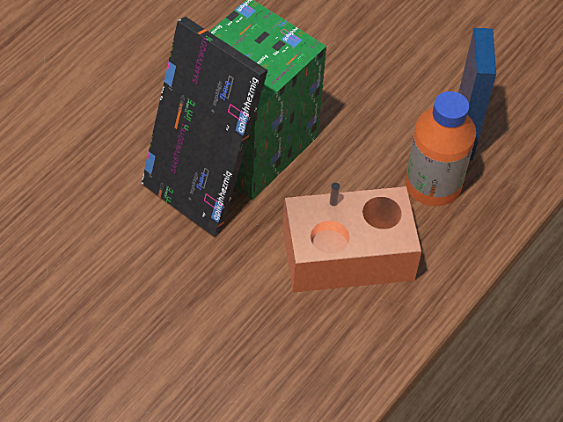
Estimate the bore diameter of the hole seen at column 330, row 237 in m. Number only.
0.034
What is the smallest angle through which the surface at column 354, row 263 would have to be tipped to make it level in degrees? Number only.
90
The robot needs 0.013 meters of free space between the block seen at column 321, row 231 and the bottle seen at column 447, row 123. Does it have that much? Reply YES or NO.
YES
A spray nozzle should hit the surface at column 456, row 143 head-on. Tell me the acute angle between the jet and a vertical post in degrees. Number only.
59
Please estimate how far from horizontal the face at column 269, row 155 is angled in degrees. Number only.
90
